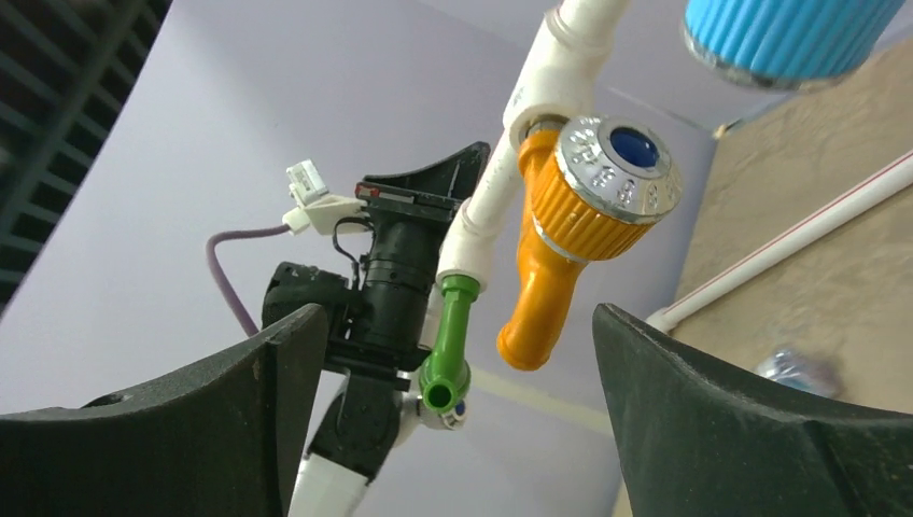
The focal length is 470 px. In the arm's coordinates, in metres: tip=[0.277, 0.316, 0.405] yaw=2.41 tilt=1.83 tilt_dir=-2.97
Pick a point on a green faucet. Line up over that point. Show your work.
Green faucet: at (445, 376)
Where the gripper would land: right of the image
Gap right in the image: about -0.077 m
Gap up in the image: about 0.130 m
Image right, in the arm's axes = (cos(yaw), sin(yaw)) = (cos(2.41), sin(2.41)) = (-0.744, 0.668)
Image up, in the arm's axes = (-sin(yaw), cos(yaw)) = (-0.668, -0.744)
Move = gap right * image right + gap up * image up = -0.077 * (-0.744, 0.668) + 0.130 * (-0.668, -0.744) = (-0.030, -0.148) m
New position = tip + move = (0.277, 0.316) + (-0.030, -0.148) = (0.247, 0.168) m
Distance to move = sqrt((-0.030)^2 + (-0.148)^2) = 0.151 m
Lined up already (within 0.02 m)? 0.151 >= 0.02, so no
